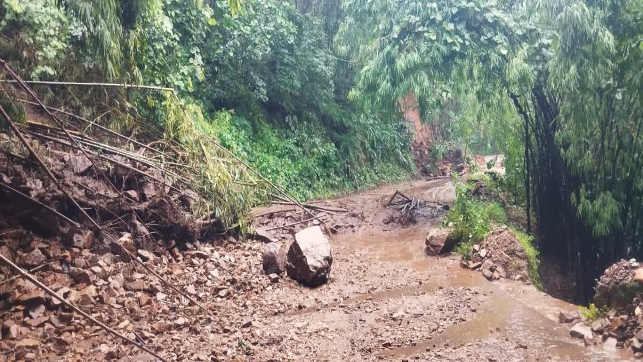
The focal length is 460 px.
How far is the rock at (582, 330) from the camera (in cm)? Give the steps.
Edge pixels: (569, 330), (592, 330)
True size ≈ 20.4 cm
Size in the image = 592 − 569 = 23 px
Depth = focal length × true size ÷ size in the image = 460 × 20.4 ÷ 23 = 408.0 cm
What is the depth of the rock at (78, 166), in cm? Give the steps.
Edge pixels: (66, 164), (92, 164)
True size ≈ 32.5 cm
Size in the image = 92 − 66 = 26 px
Depth = focal length × true size ÷ size in the image = 460 × 32.5 ÷ 26 = 575.0 cm
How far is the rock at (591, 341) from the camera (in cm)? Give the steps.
Edge pixels: (583, 341), (602, 341)
True size ≈ 16.4 cm
Size in the image = 602 − 583 = 19 px
Depth = focal length × true size ÷ size in the image = 460 × 16.4 ÷ 19 = 397.1 cm
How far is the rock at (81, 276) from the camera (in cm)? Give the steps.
Edge pixels: (68, 273), (94, 278)
True size ≈ 28.0 cm
Size in the image = √((94 − 68)² + (278 − 273)²) = 26 px
Depth = focal length × true size ÷ size in the image = 460 × 28.0 ÷ 26 = 495.4 cm
